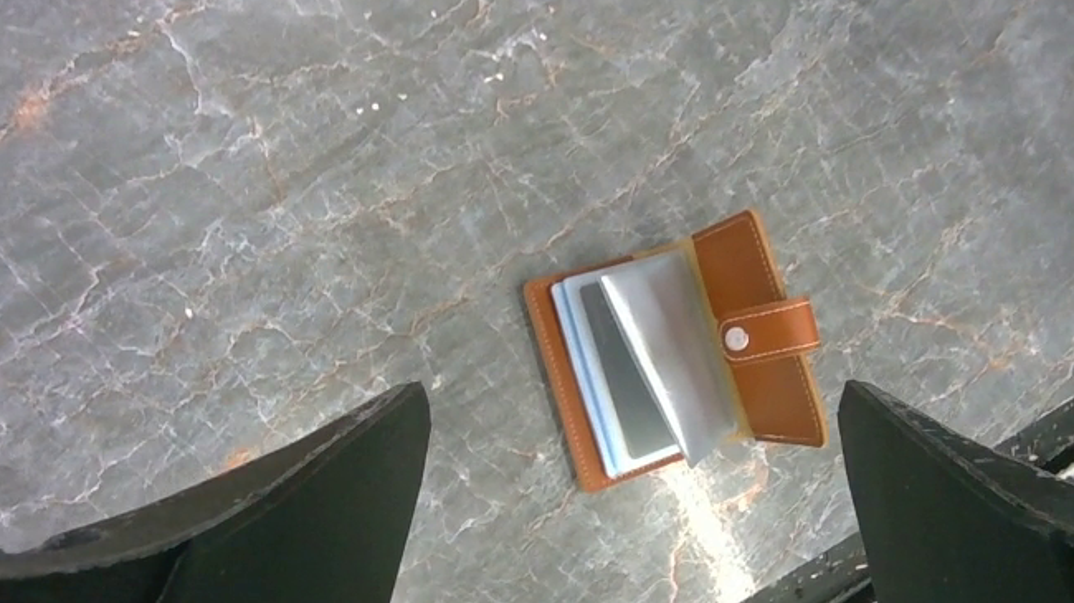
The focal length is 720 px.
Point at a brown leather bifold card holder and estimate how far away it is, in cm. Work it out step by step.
Position in the image: (731, 318)
Edge pixels: (553, 399), (814, 319)
Apparent size = √((814 − 553)² + (399 − 319)²) = 273 px
Actual size ≈ 12.3 cm
Distance = focal length × actual size / apparent size = 720 × 12.3 / 273 = 32.4 cm
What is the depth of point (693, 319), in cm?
34.4
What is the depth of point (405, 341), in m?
0.324
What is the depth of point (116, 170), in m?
0.299
